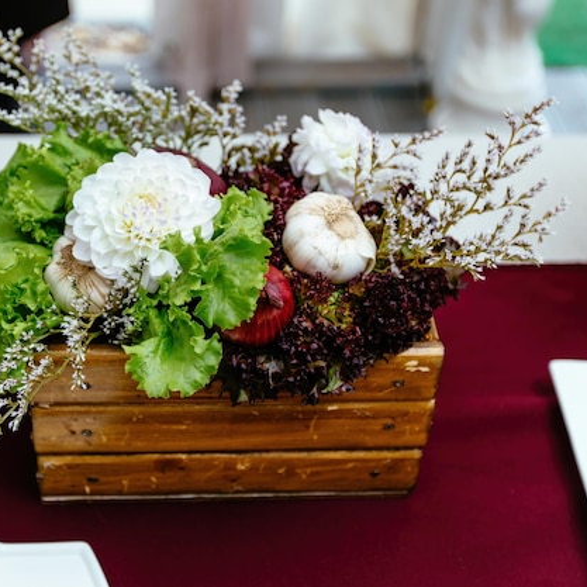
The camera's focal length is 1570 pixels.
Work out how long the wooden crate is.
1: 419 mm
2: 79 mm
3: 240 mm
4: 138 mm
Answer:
3
